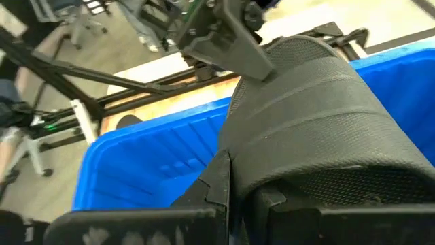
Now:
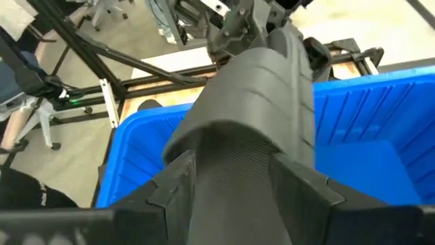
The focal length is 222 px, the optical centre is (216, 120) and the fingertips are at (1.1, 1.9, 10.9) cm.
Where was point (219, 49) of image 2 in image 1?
[184, 52]
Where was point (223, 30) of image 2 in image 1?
[186, 30]
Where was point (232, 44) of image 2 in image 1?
[198, 45]
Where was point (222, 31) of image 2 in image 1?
[185, 31]
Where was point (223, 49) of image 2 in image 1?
[188, 52]
